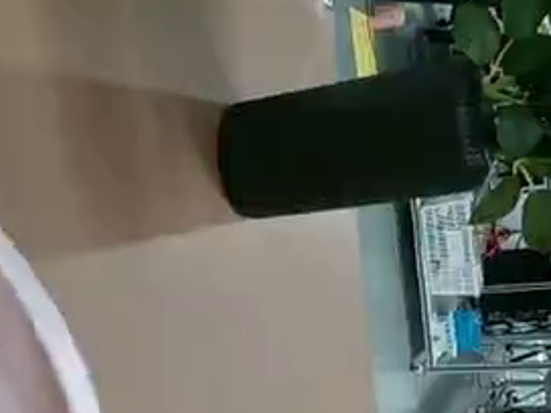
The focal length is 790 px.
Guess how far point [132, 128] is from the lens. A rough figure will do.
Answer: 51 centimeters
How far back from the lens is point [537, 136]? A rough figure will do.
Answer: 56 centimeters
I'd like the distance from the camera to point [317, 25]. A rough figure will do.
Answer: 86 centimeters
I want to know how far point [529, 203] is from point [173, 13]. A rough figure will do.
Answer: 28 centimeters
